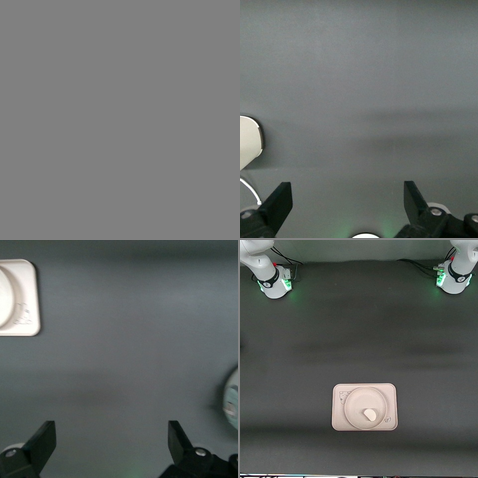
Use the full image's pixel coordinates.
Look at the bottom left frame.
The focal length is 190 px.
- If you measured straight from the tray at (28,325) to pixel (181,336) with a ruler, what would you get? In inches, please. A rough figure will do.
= 18
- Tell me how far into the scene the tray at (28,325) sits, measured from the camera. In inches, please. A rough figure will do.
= 23
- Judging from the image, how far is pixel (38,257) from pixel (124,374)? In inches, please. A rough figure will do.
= 17
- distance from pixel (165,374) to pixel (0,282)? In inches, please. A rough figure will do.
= 23
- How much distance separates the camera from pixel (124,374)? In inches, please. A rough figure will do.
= 24
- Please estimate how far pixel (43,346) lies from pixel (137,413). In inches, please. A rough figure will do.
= 15
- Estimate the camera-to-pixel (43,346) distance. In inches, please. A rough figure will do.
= 24
